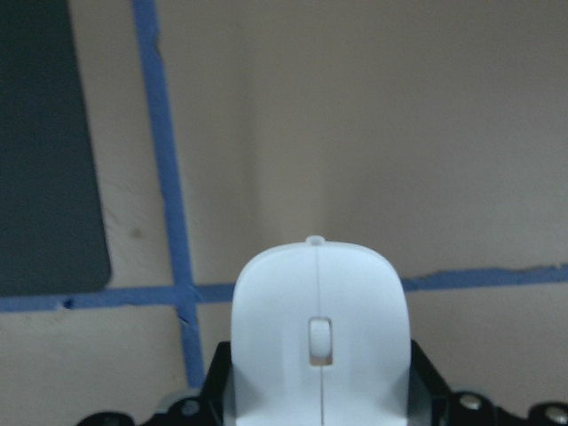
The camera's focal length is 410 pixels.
In this image, is the point at column 77, row 133 over 10 cm away from the camera? (yes/no)
=> Yes
What's the depth to the point at column 220, row 160? Answer in a sentence.
=> The point at column 220, row 160 sits about 19.6 cm away.
Along the viewing direction, how far away is the point at column 554, row 304? Answer in a sentence.
=> The point at column 554, row 304 sits about 21.6 cm away.
In this image, is the point at column 409, row 206 over 10 cm away from the camera? (yes/no)
=> Yes
Does the point at column 271, row 260 lie beyond 6 cm of the camera? (yes/no)
=> Yes
